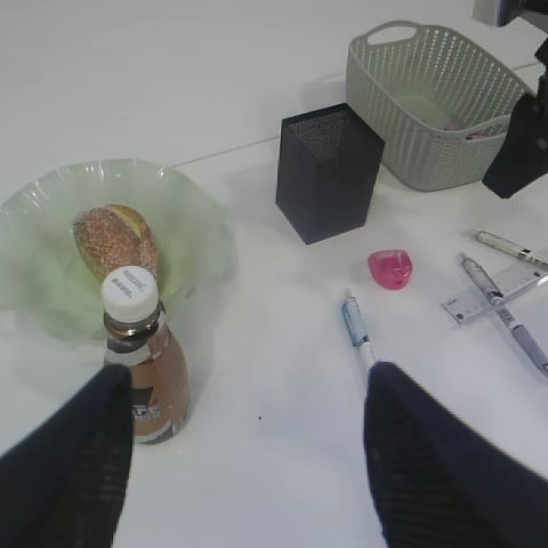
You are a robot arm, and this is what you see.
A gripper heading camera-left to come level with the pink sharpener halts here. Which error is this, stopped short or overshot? overshot
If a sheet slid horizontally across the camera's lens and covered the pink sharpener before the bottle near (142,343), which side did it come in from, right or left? right
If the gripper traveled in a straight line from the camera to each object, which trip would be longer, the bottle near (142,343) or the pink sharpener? the pink sharpener
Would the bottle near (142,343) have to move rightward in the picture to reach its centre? yes
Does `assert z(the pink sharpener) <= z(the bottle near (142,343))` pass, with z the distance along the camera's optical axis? no
